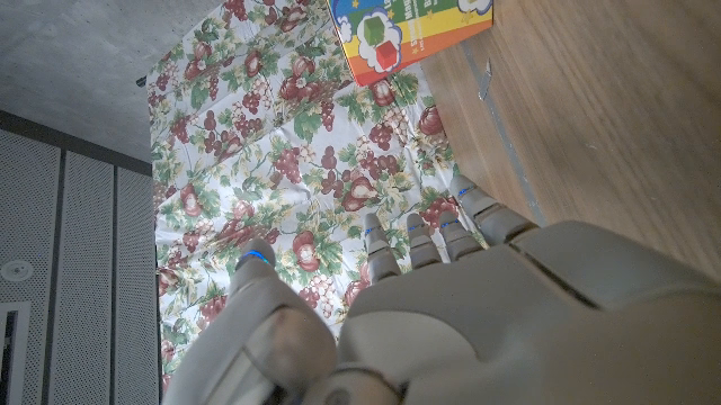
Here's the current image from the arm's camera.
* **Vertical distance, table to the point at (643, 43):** 0 inches
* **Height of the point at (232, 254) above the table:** 22 inches
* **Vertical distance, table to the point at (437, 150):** 1 inch
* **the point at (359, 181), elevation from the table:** 8 inches
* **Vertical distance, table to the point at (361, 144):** 7 inches
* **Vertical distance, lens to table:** 4 inches
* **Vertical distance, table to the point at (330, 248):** 12 inches
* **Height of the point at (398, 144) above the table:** 4 inches
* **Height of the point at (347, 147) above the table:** 9 inches
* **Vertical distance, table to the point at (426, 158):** 2 inches
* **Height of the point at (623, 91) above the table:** 0 inches
